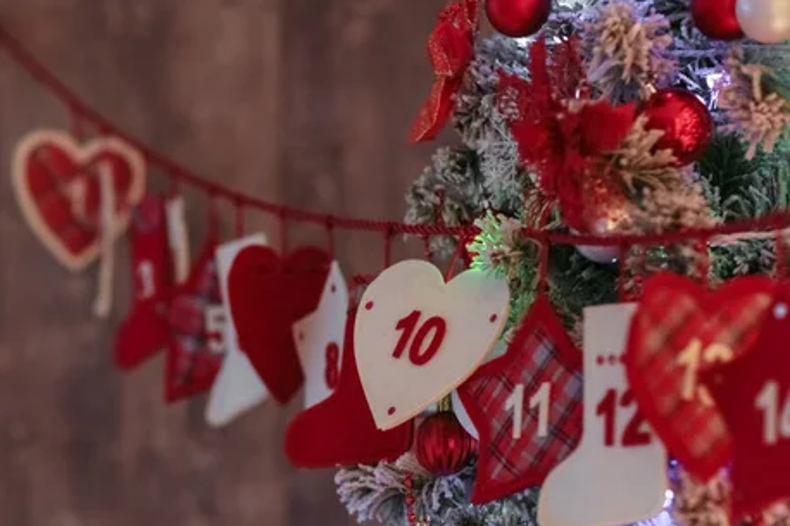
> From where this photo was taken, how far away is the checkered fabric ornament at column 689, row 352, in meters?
Around 1.032 meters.
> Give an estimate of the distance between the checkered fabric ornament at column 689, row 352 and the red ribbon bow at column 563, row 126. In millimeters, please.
Around 177 millimeters.
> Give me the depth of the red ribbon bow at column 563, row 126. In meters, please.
Around 1.101 meters.
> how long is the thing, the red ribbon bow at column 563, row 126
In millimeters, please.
Around 131 millimeters.
